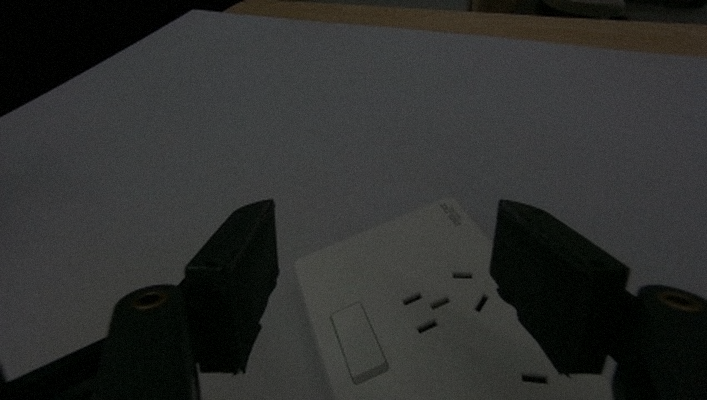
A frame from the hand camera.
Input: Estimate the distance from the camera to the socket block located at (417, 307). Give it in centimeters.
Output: 14.4
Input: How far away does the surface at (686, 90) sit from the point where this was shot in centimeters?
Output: 23.3
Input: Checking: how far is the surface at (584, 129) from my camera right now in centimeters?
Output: 22.6
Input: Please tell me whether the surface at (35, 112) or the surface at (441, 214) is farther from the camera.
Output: surface at (35, 112)
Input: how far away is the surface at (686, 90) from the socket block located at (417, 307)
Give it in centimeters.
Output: 23.8
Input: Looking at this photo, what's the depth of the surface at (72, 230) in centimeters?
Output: 25.2
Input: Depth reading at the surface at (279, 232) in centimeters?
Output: 21.6
